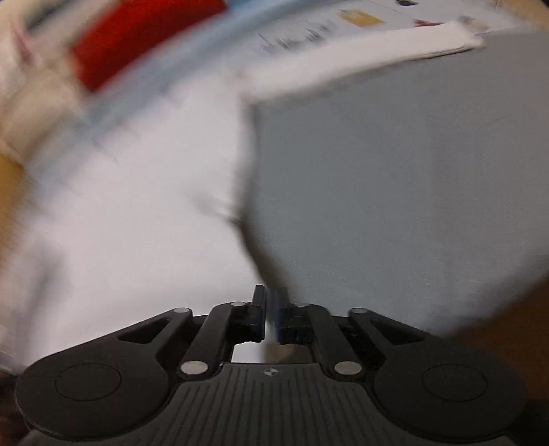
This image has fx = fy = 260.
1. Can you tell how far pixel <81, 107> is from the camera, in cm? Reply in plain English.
69.8 cm.
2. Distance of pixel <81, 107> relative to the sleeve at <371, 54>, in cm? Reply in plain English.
The distance is about 95.1 cm.
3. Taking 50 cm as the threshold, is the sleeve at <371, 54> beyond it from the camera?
no
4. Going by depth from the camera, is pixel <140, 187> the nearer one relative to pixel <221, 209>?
no
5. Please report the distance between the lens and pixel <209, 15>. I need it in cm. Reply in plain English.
Pixel <209, 15> sits about 64.9 cm away.
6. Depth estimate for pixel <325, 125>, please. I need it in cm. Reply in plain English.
Around 30.3 cm.
